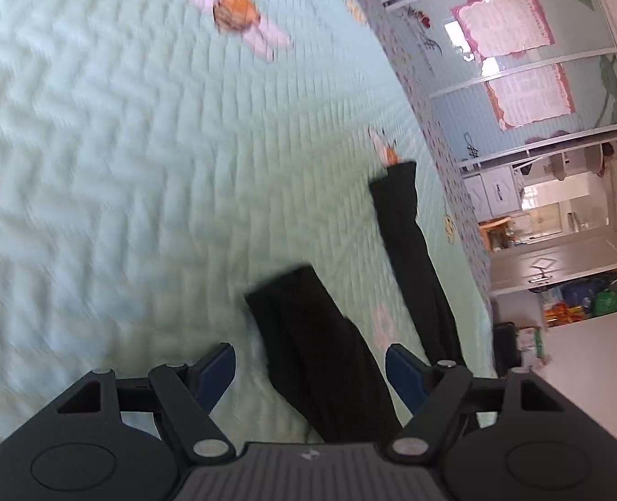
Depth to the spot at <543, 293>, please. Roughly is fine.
247 centimeters.
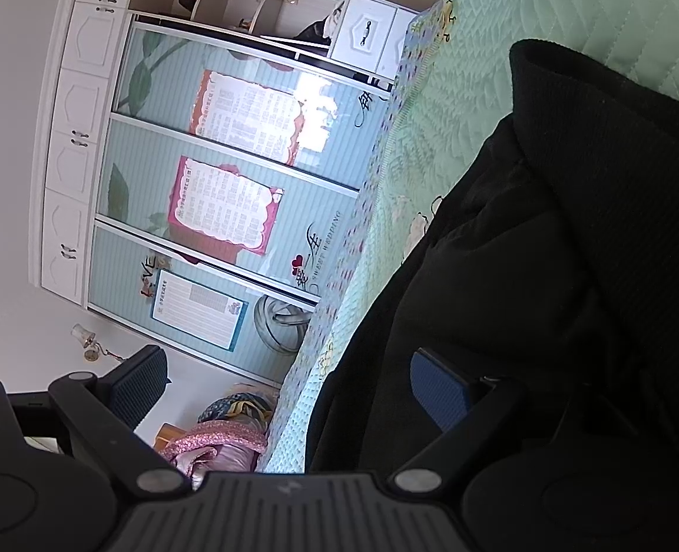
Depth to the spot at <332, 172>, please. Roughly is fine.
231 centimeters.
